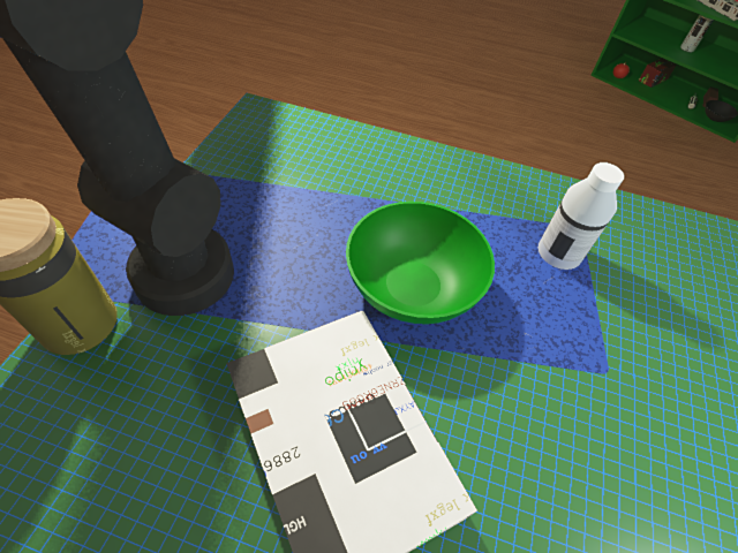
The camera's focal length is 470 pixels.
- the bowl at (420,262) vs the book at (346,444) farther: the bowl
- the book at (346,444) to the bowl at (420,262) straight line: 0.231 meters
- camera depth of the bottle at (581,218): 0.497 meters
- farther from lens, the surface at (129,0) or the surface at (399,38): the surface at (399,38)
